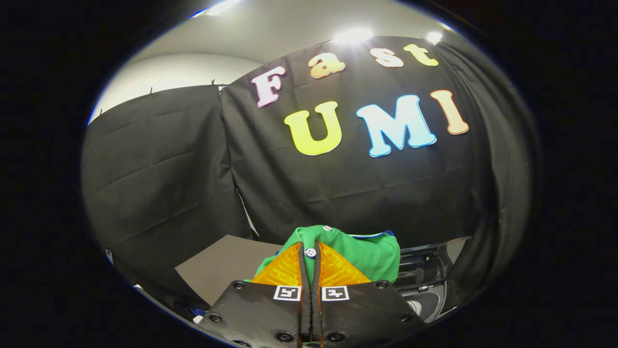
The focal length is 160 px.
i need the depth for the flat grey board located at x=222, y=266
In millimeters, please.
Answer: About 335 mm.
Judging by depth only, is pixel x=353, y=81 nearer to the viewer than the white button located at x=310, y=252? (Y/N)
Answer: N.
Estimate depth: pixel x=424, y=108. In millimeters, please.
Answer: About 568 mm.
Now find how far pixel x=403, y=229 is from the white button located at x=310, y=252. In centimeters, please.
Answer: Looks like 83.9 cm.
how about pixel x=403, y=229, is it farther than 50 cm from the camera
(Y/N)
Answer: Y.
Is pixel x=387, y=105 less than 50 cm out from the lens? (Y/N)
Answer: N.
